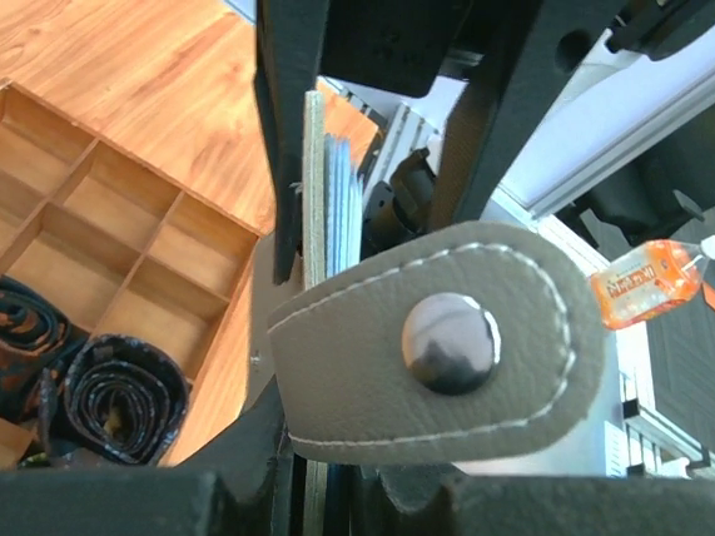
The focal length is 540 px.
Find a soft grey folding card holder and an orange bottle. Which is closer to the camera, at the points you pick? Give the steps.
Soft grey folding card holder: pixel (366, 416), depth ≈ 6.4 cm
Orange bottle: pixel (650, 281), depth ≈ 80.0 cm
Comparison: 6.4 < 80.0
Answer: soft grey folding card holder
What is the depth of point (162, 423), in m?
0.384
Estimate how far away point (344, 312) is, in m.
0.064
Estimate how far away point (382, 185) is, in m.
0.723
